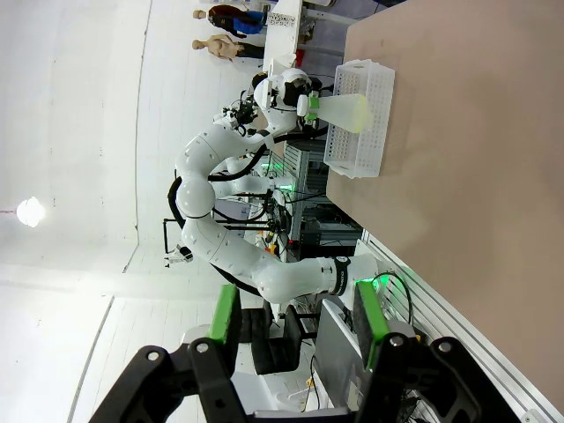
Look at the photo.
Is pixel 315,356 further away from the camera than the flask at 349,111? yes
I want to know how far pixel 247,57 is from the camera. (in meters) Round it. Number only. 4.6
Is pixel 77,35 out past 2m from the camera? yes
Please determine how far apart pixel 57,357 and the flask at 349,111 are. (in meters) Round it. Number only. 3.5
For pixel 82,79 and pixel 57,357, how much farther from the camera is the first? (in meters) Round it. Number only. 1.5
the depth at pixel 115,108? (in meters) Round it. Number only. 4.3
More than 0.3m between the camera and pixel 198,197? yes
